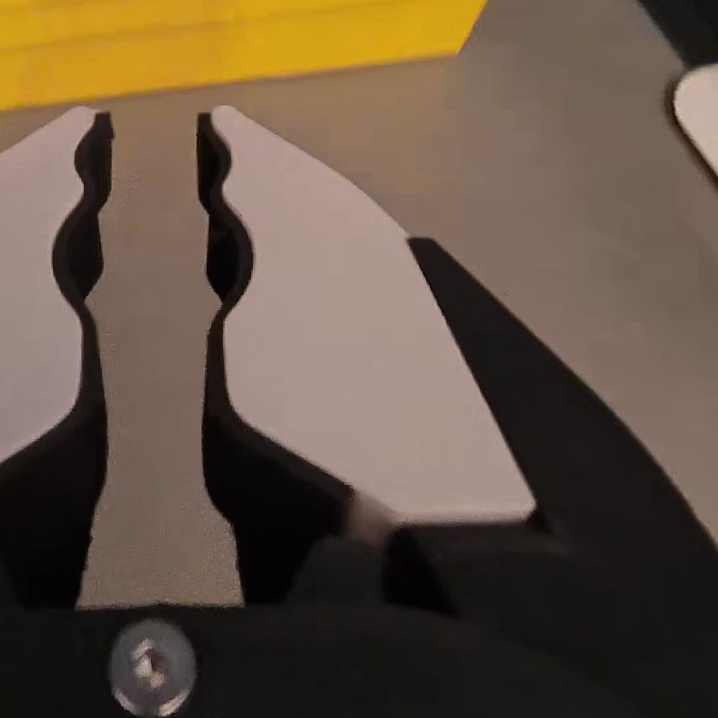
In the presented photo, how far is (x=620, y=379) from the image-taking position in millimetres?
334

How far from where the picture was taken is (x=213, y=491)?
3.23 inches

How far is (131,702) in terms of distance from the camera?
0.183 feet

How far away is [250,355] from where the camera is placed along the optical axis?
0.267 feet

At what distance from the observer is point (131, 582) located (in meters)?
0.276

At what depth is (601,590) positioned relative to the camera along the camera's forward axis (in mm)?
72

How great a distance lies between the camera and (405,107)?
0.368m

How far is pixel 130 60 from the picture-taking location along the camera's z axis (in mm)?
315

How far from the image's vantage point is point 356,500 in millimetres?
73
